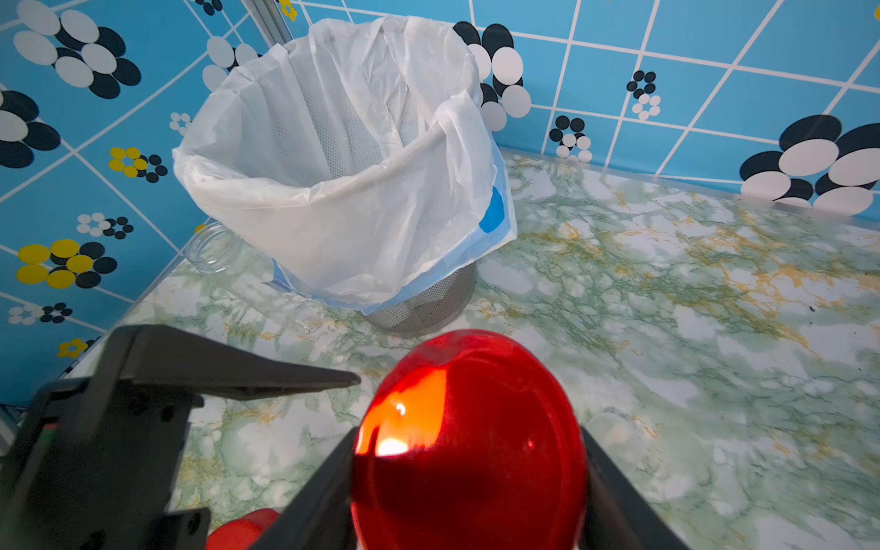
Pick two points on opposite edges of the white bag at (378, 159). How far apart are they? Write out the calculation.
True span ≈ 21.4 cm
Endpoints: (274, 263), (477, 62)
Span in pixels = sqrt((477 - 274)^2 + (263 - 62)^2) = 286 px
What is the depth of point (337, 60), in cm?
32.3
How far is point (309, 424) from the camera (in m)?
0.38
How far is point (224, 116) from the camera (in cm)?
24.8
